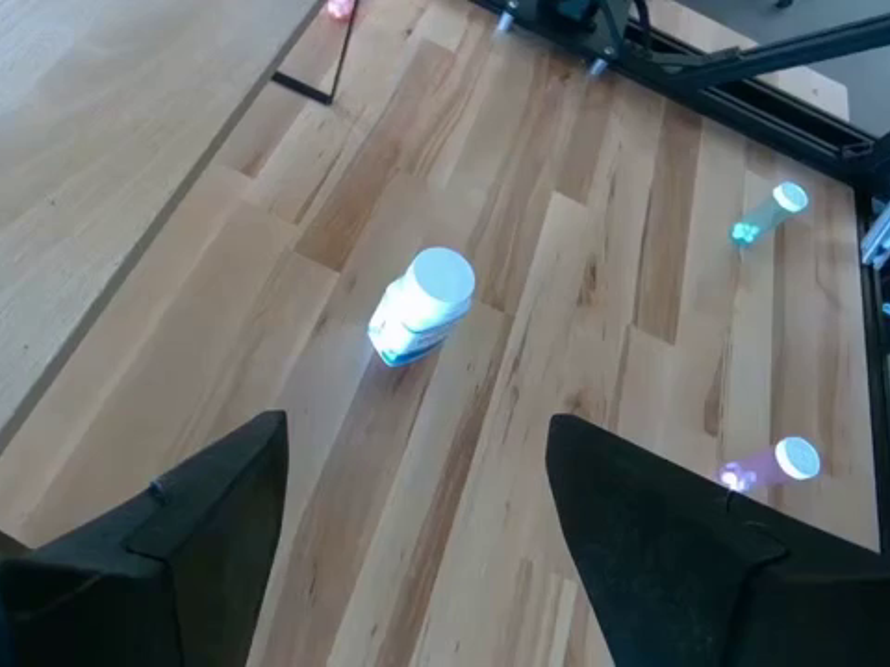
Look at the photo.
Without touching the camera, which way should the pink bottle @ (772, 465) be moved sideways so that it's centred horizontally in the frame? Left.
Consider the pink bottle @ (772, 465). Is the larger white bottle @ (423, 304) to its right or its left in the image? Left.
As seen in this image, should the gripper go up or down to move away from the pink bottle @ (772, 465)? Up.
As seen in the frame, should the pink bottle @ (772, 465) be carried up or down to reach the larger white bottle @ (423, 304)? Up.
